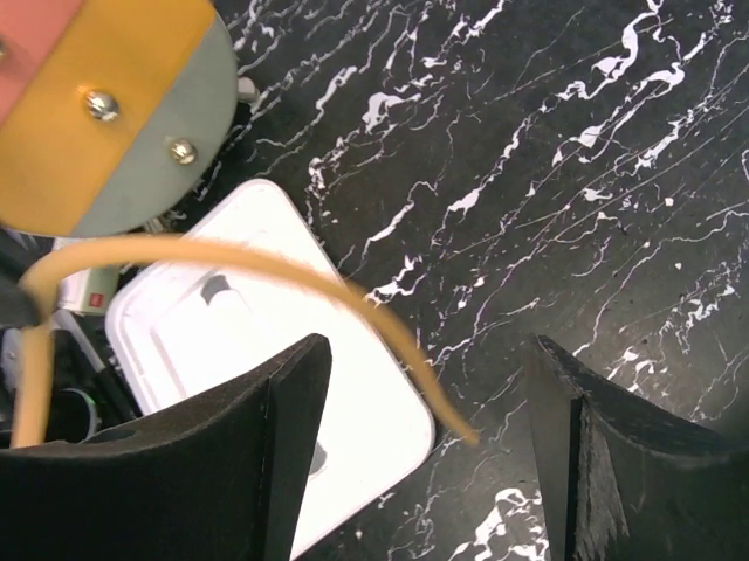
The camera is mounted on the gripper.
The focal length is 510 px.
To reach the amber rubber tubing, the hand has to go left.
